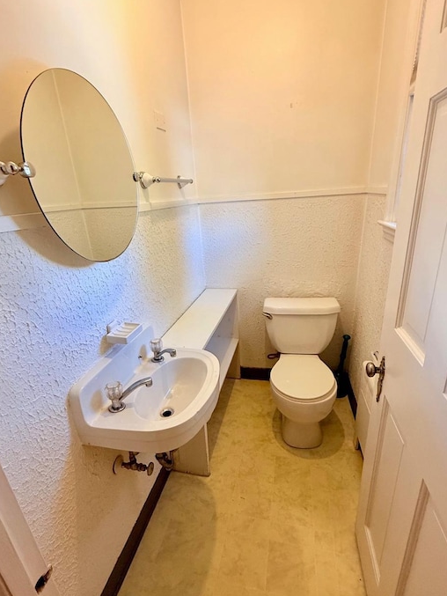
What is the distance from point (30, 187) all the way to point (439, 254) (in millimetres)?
944

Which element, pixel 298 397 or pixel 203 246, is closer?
pixel 298 397

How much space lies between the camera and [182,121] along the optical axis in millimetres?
1754

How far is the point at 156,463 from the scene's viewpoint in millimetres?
1457

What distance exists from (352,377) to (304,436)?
57 cm

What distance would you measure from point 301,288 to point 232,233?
1.95 feet

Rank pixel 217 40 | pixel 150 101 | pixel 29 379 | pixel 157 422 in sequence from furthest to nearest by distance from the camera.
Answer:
1. pixel 217 40
2. pixel 150 101
3. pixel 157 422
4. pixel 29 379

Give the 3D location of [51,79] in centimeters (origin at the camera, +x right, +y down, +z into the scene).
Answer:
(-46, -58, 82)

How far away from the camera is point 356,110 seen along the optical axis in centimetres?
167

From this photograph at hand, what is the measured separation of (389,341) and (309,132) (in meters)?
1.39

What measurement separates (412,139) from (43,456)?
1.25 metres

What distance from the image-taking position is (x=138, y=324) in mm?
1117

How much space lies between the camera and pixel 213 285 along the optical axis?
2154 millimetres

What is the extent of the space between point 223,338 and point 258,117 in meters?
1.41

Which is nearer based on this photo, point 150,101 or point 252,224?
point 150,101

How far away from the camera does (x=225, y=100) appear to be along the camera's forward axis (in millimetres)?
1787

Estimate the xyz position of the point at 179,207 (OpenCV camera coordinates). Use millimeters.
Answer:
(-251, -505, 1692)

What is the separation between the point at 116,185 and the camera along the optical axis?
1.12 metres

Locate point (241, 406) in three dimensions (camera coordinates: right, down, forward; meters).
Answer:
(0.13, 0.77, 2.04)

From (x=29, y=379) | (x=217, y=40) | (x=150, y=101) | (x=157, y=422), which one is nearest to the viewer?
(x=29, y=379)

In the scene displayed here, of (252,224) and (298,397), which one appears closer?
(298,397)

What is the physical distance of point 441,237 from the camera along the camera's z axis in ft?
1.96

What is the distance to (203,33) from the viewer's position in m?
1.70
